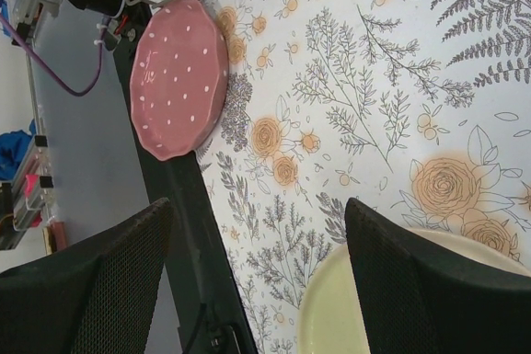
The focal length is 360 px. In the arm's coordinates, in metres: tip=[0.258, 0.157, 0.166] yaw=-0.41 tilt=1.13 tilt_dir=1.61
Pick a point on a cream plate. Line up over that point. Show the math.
Cream plate: pixel (332, 347)
Where the gripper would land: (404, 198)
Error right in the picture: about -0.061 m
Error up in the picture: about -0.123 m
Picture right, in the arm's axes = (cos(yaw), sin(yaw)) = (cos(-0.41), sin(-0.41)) = (0.917, -0.399)
Picture up, in the arm's axes = (-sin(yaw), cos(yaw)) = (0.399, 0.917)
Move = error right * picture right + error up * picture up = -0.061 * (0.917, -0.399) + (-0.123) * (0.399, 0.917) = (-0.105, -0.088) m
New position = tip + move = (0.258, 0.157) + (-0.105, -0.088) = (0.153, 0.069) m
Distance to move = sqrt((-0.105)^2 + (-0.088)^2) = 0.137 m
Already lined up (within 0.02 m)? 0.137 >= 0.02, so no
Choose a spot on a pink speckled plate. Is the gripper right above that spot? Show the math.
Pink speckled plate: pixel (179, 73)
Where the gripper would land: (404, 198)
Error right in the picture: about -0.270 m
Error up in the picture: about 0.151 m
Picture right, in the arm's axes = (cos(yaw), sin(yaw)) = (cos(-0.41), sin(-0.41)) = (0.917, -0.399)
Picture up, in the arm's axes = (-sin(yaw), cos(yaw)) = (0.399, 0.917)
Move = error right * picture right + error up * picture up = -0.270 * (0.917, -0.399) + 0.151 * (0.399, 0.917) = (-0.187, 0.246) m
New position = tip + move = (0.258, 0.157) + (-0.187, 0.246) = (0.071, 0.403) m
Distance to move = sqrt((-0.187)^2 + 0.246^2) = 0.309 m
Lined up (within 0.02 m)? 0.309 >= 0.02, so no
